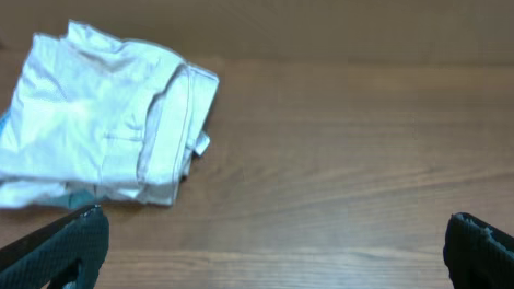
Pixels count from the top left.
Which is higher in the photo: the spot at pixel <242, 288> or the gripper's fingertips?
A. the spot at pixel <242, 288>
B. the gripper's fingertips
B

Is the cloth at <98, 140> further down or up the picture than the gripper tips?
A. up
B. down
A

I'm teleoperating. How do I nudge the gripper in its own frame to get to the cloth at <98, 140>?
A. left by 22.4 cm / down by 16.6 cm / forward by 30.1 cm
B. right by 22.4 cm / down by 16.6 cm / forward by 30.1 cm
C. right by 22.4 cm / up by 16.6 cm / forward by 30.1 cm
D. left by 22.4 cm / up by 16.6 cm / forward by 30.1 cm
A

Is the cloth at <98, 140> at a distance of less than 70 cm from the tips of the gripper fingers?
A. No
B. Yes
B

